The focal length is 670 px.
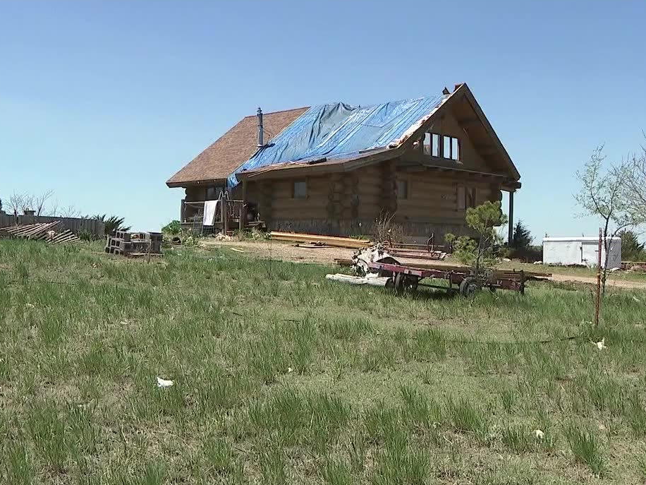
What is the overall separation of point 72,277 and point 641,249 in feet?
97.5

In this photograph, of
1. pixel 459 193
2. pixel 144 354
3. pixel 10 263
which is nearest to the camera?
pixel 144 354

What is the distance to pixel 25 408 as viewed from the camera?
17.9ft

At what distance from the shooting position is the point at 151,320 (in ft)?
27.1

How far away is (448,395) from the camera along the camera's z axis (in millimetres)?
6047

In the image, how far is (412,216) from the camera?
28.4 m

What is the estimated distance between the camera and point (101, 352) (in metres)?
6.81

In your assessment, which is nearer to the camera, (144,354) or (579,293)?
(144,354)

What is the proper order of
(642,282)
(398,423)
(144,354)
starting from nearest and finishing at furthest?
(398,423), (144,354), (642,282)

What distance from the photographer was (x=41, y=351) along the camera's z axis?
6802mm

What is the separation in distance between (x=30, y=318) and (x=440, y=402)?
502 cm

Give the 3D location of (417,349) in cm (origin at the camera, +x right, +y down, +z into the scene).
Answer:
(107, 121, 758)

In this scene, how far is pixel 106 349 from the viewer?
6.97m

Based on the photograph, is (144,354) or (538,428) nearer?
(538,428)

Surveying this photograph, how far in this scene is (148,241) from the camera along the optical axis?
16783 millimetres

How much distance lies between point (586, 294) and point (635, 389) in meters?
7.91

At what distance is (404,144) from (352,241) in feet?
16.0

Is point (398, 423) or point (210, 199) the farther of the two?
point (210, 199)

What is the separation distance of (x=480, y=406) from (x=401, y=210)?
22520 mm

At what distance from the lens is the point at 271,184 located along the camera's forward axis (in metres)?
29.8

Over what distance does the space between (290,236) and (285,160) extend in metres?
4.56

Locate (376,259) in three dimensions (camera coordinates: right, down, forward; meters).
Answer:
(1.01, 0.32, 12.59)

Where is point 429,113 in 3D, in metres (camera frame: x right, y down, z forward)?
(4.40, -5.31, 27.42)
